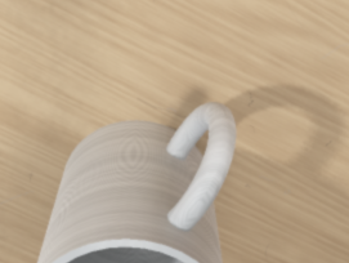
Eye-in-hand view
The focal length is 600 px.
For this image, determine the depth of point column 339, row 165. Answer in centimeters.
Its depth is about 29.5 cm.
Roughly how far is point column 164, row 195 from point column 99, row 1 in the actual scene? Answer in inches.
Approximately 3.5 in.
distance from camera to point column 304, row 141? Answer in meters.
About 0.289 m.
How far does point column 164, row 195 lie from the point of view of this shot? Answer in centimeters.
I'd estimate 22.9 cm.
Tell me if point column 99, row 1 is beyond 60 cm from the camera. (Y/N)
N
